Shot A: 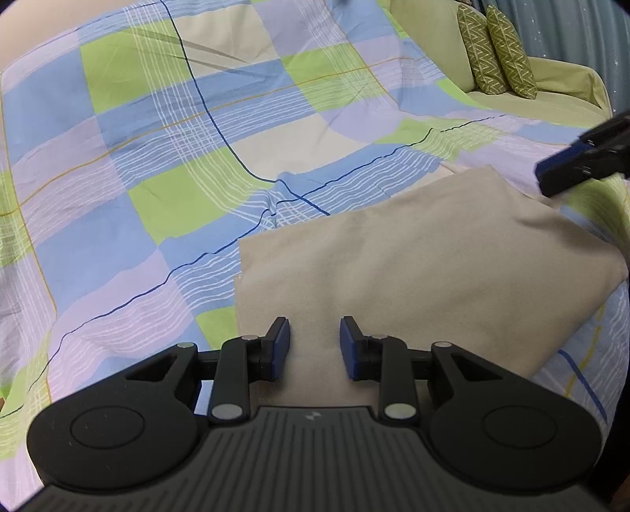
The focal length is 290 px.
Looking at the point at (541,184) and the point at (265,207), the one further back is the point at (265,207).
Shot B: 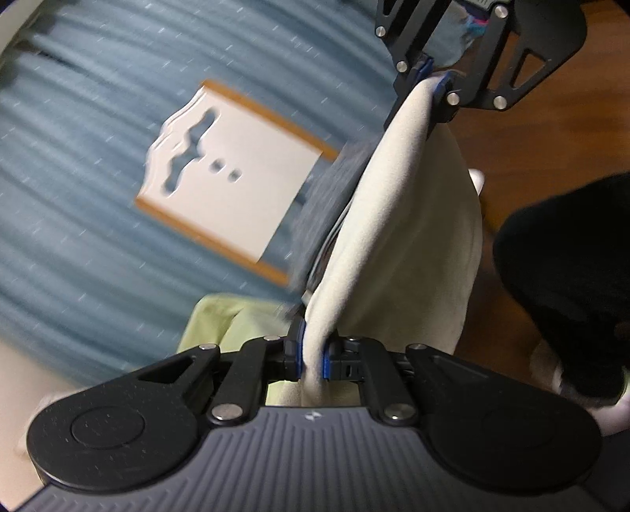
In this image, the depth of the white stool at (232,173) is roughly 68.9 cm.
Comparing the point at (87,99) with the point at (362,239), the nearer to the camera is the point at (362,239).
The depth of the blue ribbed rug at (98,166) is 107.8 cm.
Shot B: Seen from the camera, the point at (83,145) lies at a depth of 102.7 cm.
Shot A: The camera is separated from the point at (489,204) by 20.5 cm.
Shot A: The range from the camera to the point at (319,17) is 48.4 cm.
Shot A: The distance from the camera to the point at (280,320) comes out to 14.4 cm.
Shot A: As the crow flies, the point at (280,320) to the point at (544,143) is 43.0 cm.
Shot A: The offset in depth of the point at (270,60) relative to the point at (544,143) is 16.1 cm.
